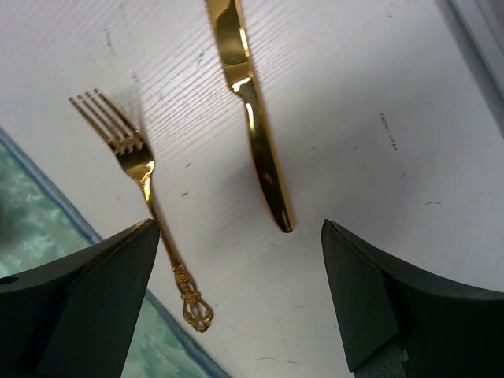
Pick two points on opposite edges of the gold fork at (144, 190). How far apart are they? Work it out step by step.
True size ≈ 19.3 cm
Opposite edges: (91, 91), (212, 318)
Apparent size = √((212 − 91)² + (318 − 91)²) = 257 px
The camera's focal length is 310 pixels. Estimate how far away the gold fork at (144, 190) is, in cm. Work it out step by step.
Distance from the camera = focal length × true size / apparent size = 310 × 19.3 / 257 = 23.3 cm
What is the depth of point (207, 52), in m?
0.189
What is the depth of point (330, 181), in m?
0.207
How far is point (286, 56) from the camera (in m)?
0.185
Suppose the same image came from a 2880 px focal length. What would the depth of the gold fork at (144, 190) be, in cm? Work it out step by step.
Distance from the camera = focal length × true size / apparent size = 2880 × 19.3 / 257 = 216.3 cm
